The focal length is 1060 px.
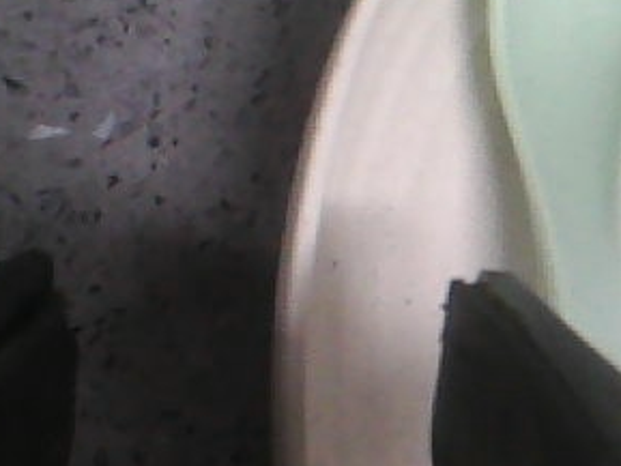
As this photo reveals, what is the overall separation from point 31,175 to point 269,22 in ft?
0.142

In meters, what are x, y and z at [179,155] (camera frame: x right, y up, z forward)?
(-0.019, 0.011, 0.151)

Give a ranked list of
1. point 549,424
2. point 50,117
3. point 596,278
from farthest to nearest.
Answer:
point 596,278, point 50,117, point 549,424

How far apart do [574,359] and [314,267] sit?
0.193ft

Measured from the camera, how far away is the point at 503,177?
16.8 cm

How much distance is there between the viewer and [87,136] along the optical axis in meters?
0.144

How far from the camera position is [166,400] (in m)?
0.149

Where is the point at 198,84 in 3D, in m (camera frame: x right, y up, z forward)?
(-0.016, 0.021, 0.152)

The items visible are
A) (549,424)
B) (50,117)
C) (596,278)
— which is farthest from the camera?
(596,278)

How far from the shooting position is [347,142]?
0.147 meters

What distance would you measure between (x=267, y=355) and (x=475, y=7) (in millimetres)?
62

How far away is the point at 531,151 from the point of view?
163mm

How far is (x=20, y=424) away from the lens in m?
0.093

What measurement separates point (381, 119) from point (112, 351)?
5.0 cm

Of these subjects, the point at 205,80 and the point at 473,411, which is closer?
the point at 473,411

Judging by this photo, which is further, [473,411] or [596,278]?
[596,278]

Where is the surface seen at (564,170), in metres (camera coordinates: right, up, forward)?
(0.039, 0.010, 0.166)

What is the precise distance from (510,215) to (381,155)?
0.086 ft

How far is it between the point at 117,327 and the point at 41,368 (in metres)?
0.047

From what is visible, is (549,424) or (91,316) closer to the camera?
(549,424)

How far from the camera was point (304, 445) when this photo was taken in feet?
0.454

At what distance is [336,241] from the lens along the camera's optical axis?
0.498ft

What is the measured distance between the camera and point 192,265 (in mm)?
151
